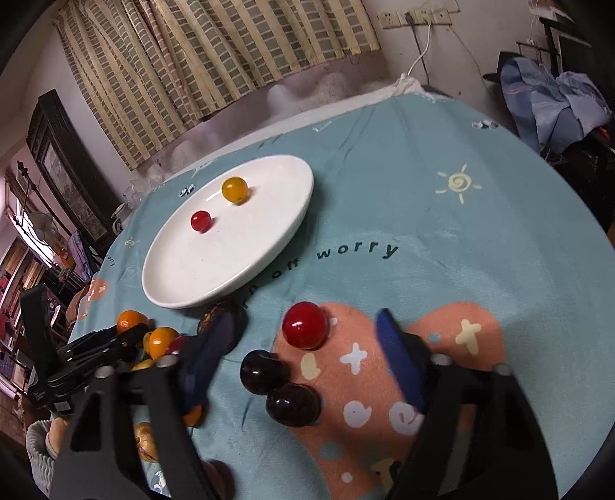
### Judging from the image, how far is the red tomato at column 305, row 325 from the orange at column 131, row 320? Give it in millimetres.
210 mm.

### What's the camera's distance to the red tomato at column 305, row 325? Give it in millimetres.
143 mm.

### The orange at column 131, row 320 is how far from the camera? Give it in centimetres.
20.7 cm.

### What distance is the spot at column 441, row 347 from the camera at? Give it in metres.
0.110 m.

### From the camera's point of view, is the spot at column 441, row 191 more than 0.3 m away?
No.

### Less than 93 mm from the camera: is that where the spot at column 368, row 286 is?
No.

